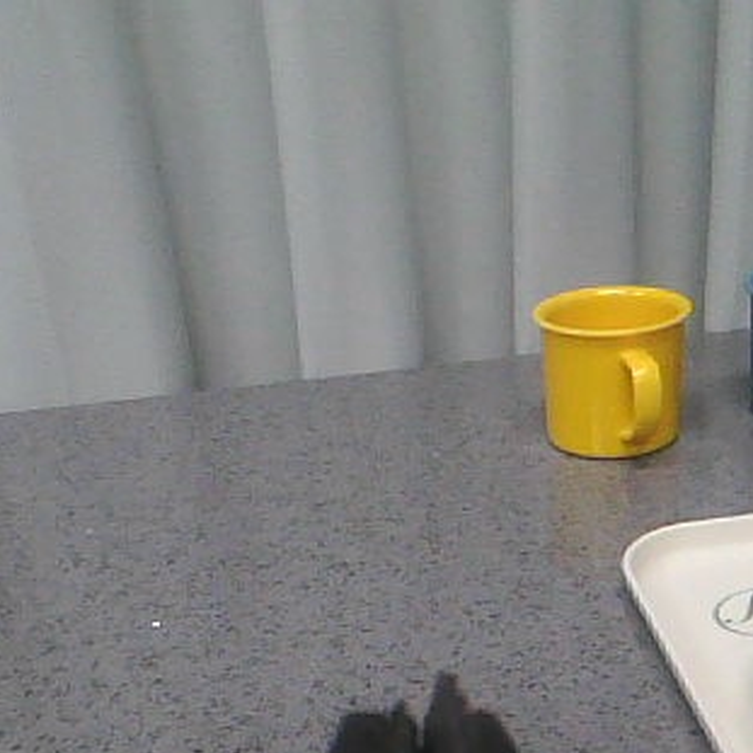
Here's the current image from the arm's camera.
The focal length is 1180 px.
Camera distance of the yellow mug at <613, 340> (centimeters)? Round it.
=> About 55 centimeters from the camera.
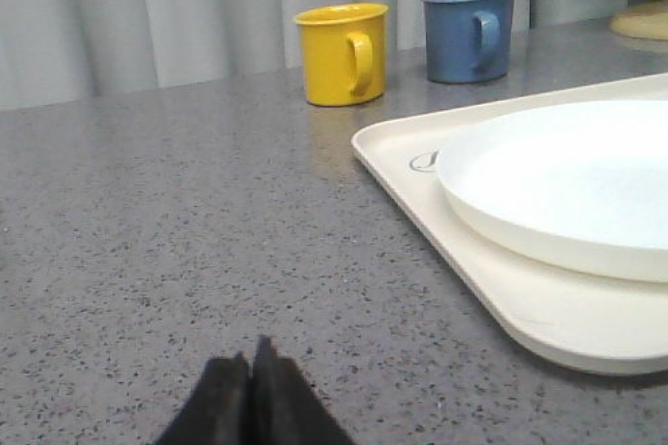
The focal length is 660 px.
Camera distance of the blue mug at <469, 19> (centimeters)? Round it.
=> About 52 centimeters from the camera.
